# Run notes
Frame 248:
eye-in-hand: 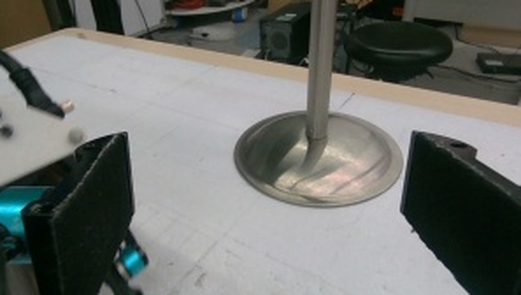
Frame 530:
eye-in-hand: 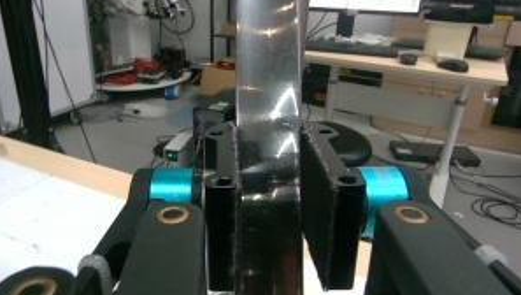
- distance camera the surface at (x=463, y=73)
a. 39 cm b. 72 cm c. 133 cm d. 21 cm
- c
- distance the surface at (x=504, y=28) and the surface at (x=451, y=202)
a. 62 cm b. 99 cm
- b
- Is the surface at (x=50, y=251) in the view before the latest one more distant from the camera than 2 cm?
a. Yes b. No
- a
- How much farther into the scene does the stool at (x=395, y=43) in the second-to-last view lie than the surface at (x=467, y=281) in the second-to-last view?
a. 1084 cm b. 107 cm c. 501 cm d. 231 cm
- b
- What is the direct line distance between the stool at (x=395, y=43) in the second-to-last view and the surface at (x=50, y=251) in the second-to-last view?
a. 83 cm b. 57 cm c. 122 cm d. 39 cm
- c
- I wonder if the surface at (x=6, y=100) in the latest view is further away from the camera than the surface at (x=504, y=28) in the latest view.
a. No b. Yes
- a
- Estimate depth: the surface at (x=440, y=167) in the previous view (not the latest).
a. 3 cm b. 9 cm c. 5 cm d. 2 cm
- b
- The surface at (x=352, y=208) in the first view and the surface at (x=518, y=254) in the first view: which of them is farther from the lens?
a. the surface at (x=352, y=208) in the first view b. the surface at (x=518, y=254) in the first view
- a
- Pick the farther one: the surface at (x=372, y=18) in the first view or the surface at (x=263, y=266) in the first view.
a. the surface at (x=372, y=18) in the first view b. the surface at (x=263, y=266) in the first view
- a
